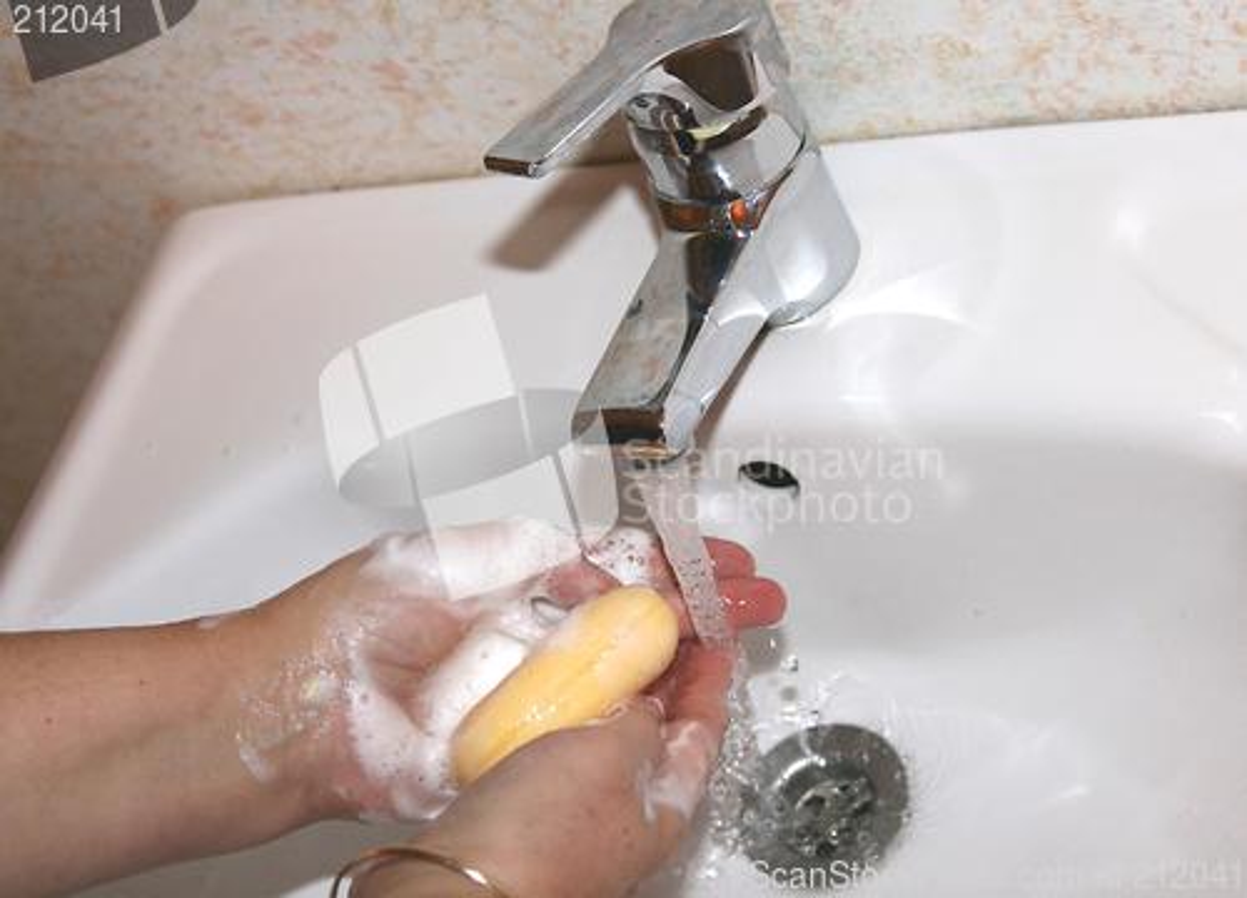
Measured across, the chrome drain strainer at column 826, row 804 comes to 5.7 centimeters.
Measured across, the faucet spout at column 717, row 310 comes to 3.7 centimeters.
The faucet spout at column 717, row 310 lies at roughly 69.5 centimeters from the camera.
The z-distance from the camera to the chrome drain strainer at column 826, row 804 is 77.6 centimeters.
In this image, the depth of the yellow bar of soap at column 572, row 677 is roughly 69.4 centimeters.
